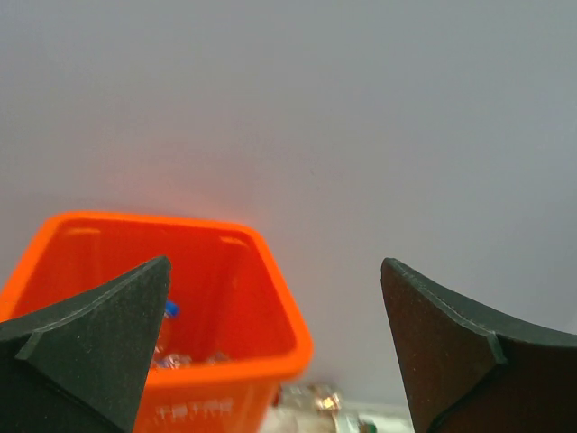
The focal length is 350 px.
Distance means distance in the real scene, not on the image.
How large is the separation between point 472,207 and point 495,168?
7.4cm

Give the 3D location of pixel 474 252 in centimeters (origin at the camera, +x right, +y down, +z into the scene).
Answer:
(33.6, 5.7, 64.3)

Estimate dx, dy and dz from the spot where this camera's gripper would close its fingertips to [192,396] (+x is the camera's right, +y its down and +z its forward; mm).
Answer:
(-87, 147, 183)

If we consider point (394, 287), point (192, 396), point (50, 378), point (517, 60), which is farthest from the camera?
point (517, 60)

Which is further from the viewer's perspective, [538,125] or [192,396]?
[538,125]

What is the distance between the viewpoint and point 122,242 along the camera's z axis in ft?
1.71

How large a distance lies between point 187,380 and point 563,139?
2.112ft

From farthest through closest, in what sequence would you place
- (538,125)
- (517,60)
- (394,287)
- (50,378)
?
(538,125) > (517,60) > (394,287) > (50,378)

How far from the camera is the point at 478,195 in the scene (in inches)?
23.32

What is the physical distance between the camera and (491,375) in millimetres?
68

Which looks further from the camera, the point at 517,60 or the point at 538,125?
the point at 538,125

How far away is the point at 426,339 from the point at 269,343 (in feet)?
1.21

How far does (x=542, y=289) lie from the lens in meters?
0.70

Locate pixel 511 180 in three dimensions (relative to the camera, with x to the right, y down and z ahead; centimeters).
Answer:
(36.8, -6.7, 58.5)

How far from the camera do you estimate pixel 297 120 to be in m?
0.52

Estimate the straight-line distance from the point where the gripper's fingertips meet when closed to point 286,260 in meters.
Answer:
0.47

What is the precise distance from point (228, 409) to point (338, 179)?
1.171 feet

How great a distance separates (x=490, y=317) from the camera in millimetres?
84

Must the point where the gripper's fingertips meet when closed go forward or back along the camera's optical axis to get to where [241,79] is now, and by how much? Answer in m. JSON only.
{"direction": "forward", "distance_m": 0.336}

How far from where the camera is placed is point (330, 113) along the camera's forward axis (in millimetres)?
514

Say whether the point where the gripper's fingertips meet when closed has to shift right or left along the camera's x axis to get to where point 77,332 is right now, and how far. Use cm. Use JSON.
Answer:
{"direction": "left", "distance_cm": 4.5}

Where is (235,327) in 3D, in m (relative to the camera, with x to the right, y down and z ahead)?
(-0.090, 0.172, 0.568)

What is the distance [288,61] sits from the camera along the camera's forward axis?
47.9 cm

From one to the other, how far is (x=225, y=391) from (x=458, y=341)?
12.30 inches

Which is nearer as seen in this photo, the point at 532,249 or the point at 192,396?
the point at 192,396

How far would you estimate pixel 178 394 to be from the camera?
30.7cm

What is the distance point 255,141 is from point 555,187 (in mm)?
514
